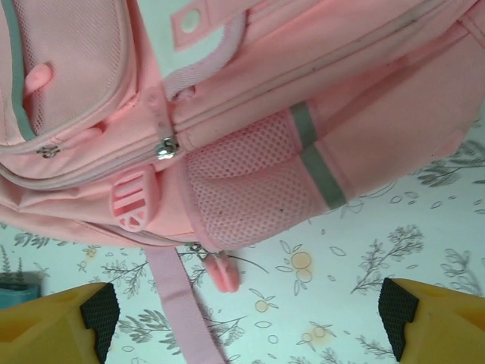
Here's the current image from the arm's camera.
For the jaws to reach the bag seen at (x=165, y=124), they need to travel 0.046 m left, 0.029 m up and 0.099 m forward.
